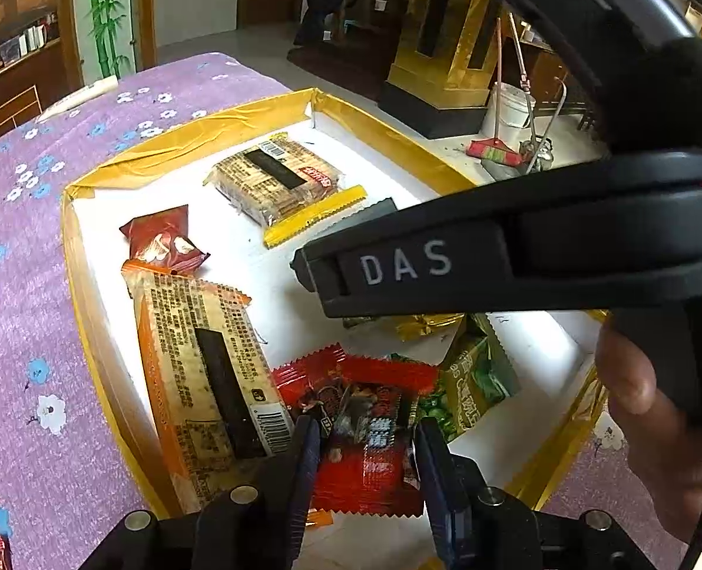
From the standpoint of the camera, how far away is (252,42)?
10.323 ft

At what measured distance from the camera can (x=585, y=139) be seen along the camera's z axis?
2719mm

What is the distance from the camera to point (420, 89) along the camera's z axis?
1866 mm

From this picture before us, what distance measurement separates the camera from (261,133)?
295 millimetres

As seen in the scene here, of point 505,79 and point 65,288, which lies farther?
point 505,79

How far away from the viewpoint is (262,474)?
0.276 ft

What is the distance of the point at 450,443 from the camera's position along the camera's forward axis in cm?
15.5

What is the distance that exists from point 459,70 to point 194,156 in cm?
193.9

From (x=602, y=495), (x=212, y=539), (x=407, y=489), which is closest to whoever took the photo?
(x=212, y=539)

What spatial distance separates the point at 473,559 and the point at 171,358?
0.12 m

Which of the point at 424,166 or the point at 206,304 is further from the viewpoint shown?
the point at 424,166

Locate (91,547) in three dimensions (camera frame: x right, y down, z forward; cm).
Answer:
(-12.7, 11.7, 10.3)

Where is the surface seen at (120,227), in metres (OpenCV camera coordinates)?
(-0.157, -0.044, 0.210)

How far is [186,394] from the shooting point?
0.12m

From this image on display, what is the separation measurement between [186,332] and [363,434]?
8.2 centimetres

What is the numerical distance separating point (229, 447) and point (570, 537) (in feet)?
0.36

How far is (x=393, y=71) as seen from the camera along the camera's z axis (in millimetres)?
1951

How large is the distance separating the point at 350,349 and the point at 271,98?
23.0cm

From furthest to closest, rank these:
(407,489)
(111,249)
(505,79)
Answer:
(505,79)
(111,249)
(407,489)

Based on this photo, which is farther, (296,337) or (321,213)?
(321,213)

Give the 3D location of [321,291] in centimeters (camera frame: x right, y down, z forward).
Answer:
(-0.7, 0.1, 8.1)

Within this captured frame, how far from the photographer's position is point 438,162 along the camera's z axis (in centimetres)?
23.4

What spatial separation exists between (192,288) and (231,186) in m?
0.10
